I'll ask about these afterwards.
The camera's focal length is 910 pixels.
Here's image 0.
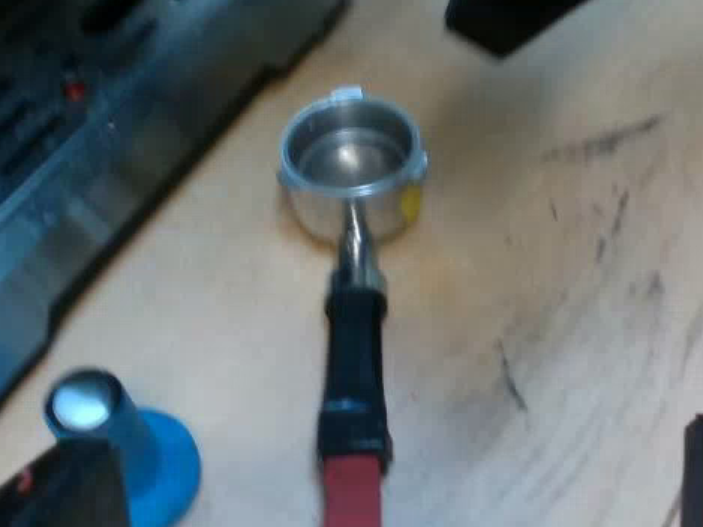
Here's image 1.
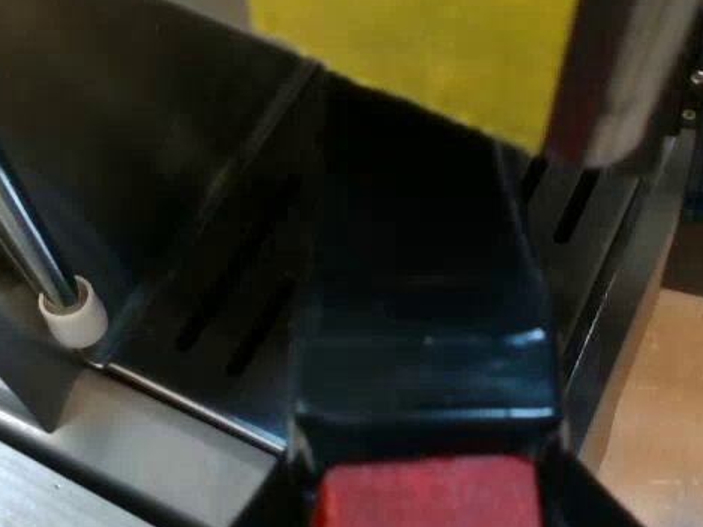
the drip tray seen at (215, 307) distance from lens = 0.26 meters.
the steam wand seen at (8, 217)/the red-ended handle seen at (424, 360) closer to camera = The red-ended handle.
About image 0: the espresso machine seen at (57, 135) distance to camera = 0.37 meters.
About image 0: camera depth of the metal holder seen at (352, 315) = 0.35 meters.
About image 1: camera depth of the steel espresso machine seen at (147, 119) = 0.22 meters.
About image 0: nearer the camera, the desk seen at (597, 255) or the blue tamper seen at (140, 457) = The blue tamper.
